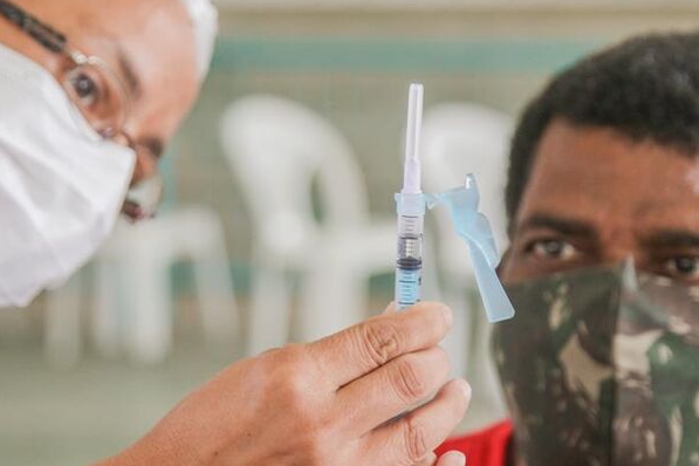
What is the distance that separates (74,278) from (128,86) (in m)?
4.74

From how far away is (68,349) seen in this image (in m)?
6.00

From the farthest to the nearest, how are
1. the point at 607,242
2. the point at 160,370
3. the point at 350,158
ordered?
the point at 350,158, the point at 160,370, the point at 607,242

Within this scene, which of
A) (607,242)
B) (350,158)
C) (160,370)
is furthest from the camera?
(350,158)

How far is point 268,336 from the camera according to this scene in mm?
5580

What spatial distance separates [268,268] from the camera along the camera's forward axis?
18.4ft

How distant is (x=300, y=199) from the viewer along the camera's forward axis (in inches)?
226

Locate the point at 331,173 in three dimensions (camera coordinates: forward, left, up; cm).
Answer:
(602, 8, 28)

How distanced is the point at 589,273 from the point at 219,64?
17.7 feet

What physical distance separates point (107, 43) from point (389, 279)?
5.09 metres

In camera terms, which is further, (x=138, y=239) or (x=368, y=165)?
(x=368, y=165)

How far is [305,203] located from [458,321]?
3.68 ft

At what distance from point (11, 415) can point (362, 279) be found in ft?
5.83

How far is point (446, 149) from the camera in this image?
474 centimetres

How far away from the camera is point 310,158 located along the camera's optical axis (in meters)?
5.73

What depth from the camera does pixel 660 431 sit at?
123 cm

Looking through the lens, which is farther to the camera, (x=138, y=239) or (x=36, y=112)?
(x=138, y=239)

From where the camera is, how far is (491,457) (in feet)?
4.50

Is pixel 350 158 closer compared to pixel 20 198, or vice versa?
pixel 20 198

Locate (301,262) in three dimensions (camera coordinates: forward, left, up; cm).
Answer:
(538, 20, -13)

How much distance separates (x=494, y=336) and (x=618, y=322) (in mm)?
152

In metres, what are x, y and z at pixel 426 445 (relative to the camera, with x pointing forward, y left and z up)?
(0.90, -0.06, -0.15)

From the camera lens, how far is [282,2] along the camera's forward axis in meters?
6.85
